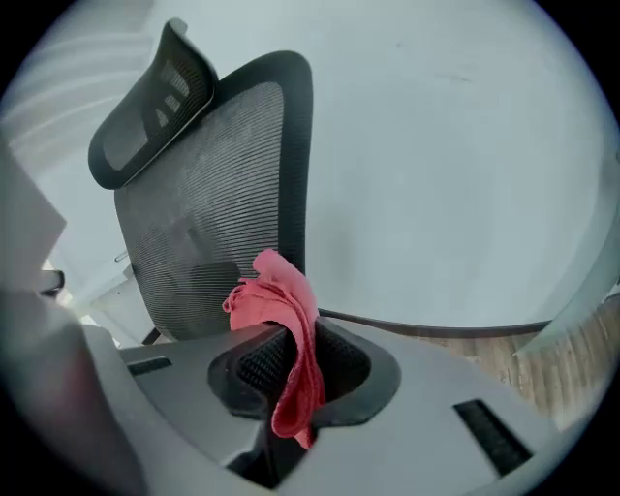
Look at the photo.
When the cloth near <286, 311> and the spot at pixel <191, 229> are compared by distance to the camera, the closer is the cloth near <286, 311>.
